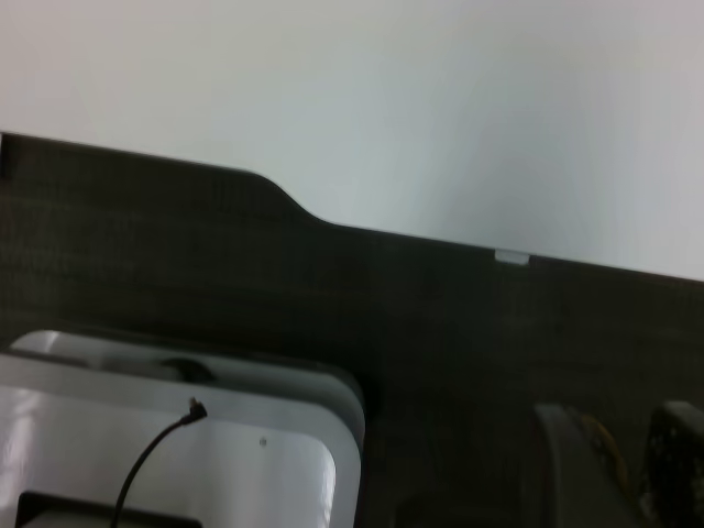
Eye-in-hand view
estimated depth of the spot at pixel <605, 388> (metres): 0.941
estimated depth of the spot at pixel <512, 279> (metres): 0.910
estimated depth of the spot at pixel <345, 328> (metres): 0.923
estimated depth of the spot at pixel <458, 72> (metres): 0.434
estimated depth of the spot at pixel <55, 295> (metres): 0.919
